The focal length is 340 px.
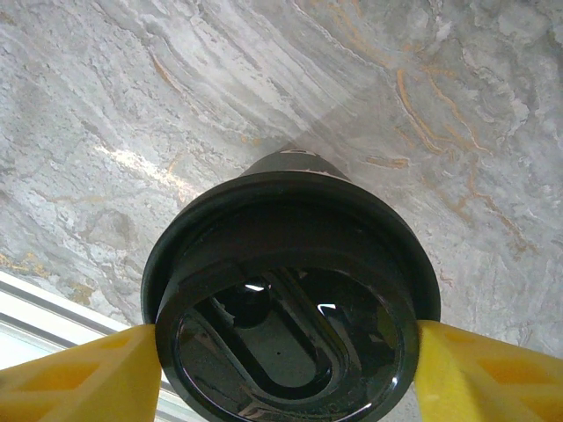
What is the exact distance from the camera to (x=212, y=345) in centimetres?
9.4

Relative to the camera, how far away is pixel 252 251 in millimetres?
83

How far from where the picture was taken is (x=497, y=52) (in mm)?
176

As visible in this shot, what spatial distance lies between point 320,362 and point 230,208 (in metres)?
0.050

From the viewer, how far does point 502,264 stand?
21.9 centimetres

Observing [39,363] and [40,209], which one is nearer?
[39,363]

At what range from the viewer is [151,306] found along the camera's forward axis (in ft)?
0.348

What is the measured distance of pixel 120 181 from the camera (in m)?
0.215

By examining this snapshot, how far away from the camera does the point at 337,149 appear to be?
7.85 inches

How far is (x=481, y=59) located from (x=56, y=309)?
1.064ft

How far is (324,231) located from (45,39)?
20.0 cm

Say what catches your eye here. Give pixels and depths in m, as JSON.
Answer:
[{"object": "takeout coffee", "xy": [287, 300], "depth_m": 0.090}]

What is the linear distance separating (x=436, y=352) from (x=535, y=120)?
172 millimetres

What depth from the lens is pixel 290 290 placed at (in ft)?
0.290

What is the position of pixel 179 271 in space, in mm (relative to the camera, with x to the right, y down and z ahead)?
(-28, 16, 91)

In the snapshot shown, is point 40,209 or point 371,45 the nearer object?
point 371,45

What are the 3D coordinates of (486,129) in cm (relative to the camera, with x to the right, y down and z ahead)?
(11.4, -4.6, 19.0)

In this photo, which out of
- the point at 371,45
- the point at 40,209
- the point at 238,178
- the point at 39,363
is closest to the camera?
the point at 39,363
